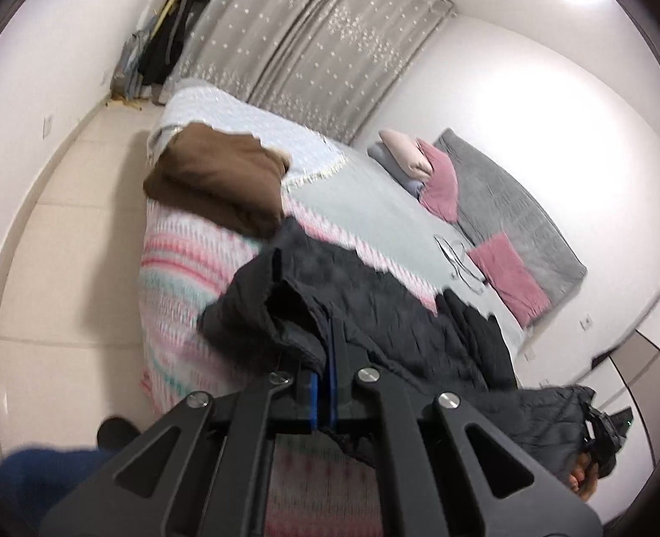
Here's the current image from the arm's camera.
Q: Need to know the nearer one: the patterned blanket at (183, 281) or pixel (203, 355).
A: pixel (203, 355)
Q: how far away is the folded brown garment at (221, 187) from the patterned blanket at (183, 281)
[millimeters]
A: 171 millimetres
Q: In this image, is the folded brown garment at (221, 187) over 570 millimetres away from the camera? True or false?
A: false
